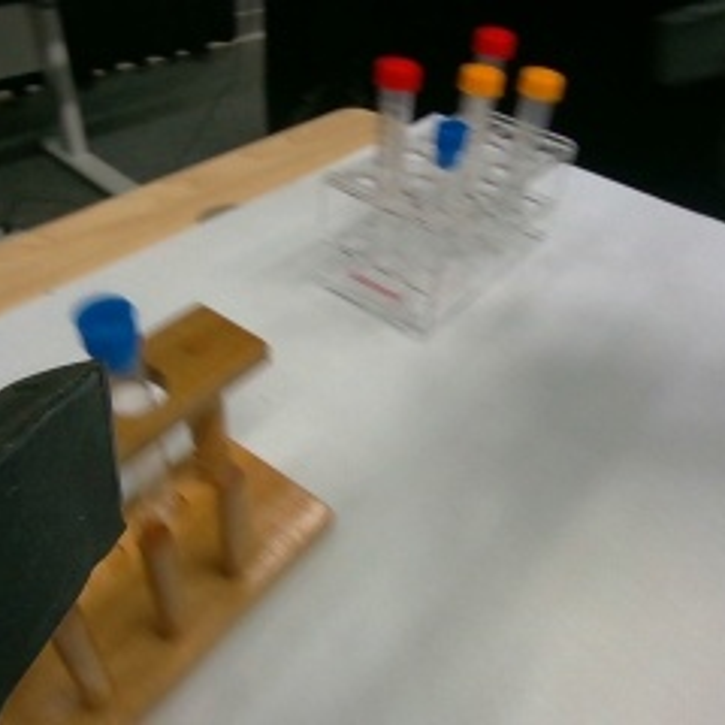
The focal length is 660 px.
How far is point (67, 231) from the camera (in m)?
0.461
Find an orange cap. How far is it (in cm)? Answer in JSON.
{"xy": [481, 83], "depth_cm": 35.8}
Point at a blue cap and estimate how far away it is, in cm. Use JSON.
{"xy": [107, 312], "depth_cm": 18.1}
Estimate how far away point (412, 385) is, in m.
0.346
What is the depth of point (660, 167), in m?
0.909
